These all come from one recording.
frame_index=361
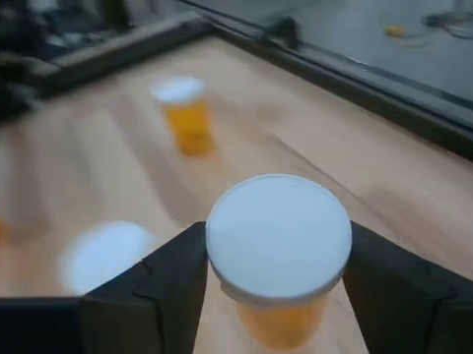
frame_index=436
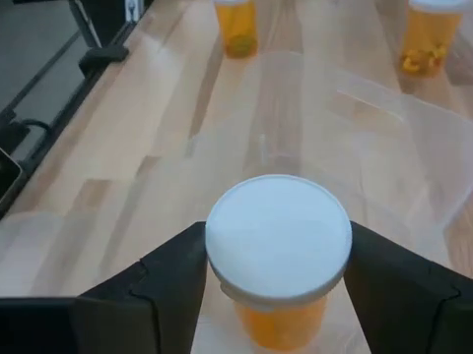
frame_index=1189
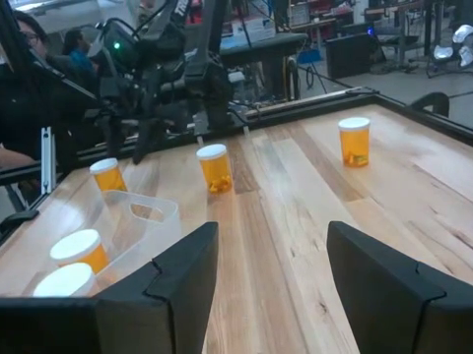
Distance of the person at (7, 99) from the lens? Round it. 82 centimeters
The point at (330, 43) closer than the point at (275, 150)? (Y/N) N
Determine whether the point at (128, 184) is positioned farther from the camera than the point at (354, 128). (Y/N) Y
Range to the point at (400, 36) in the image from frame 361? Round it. 223 centimeters
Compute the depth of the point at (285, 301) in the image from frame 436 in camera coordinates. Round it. 8 centimeters
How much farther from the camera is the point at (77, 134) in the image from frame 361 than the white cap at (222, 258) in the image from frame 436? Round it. 32 centimeters
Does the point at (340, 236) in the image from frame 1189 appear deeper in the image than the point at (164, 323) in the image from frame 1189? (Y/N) Y
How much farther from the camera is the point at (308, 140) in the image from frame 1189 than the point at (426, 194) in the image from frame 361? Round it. 38 centimeters
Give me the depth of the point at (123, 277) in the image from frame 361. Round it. 7 centimeters
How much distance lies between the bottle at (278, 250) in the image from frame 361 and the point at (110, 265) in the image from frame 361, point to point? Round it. 11 centimeters
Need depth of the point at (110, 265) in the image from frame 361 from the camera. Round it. 16 centimeters
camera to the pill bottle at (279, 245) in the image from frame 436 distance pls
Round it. 9 centimeters
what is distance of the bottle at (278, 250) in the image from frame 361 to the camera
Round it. 9 centimeters
